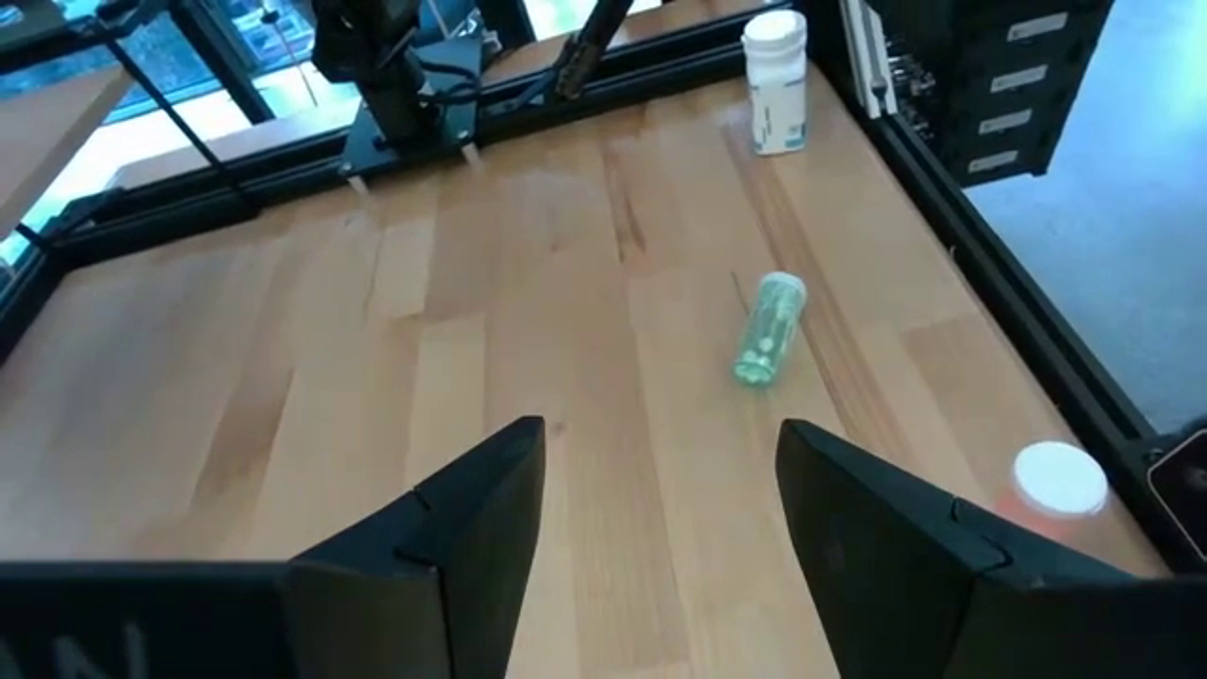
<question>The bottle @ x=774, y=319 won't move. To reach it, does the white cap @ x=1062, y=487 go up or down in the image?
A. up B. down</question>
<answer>A.</answer>
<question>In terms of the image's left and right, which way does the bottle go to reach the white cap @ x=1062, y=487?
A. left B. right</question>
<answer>B.</answer>
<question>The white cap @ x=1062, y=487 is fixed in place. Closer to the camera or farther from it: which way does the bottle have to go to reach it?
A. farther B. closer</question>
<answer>B.</answer>
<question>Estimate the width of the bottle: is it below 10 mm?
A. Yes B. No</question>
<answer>B.</answer>
